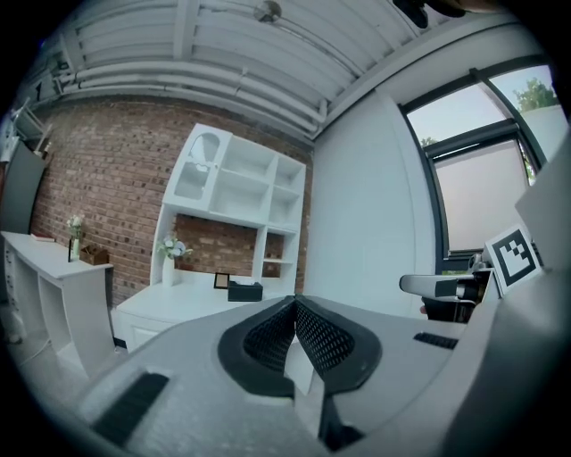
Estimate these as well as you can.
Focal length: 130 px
Prompt: Which one is closer to the lens, the spot at pixel (199, 253) or the spot at pixel (162, 245), in this image?
Response: The closer one is the spot at pixel (162, 245).

Prompt: How far away from the viewer does the spot at pixel (253, 128) sit?
Response: Around 51.8 inches.

Prompt: what is distance between the spot at pixel (301, 326) and the spot at pixel (199, 253)
Response: That's roughly 44.9 inches.

Prompt: For this image, determine the depth of the spot at pixel (409, 203).
Response: It's about 26.5 inches away.

Prompt: I'd like to know the distance between the spot at pixel (162, 245) and the spot at pixel (253, 128).
Response: Looks like 57.7 inches.

Prompt: What's the range from the camera to the spot at pixel (344, 220)?
Response: The camera is 43.8 inches from the spot at pixel (344, 220).

Prompt: Is the spot at pixel (288, 344) at less than 7 inches from the camera? (Y/N)
Response: Y

Prompt: More than 5 inches between the camera and the spot at pixel (301, 326)? (Y/N)
Response: N

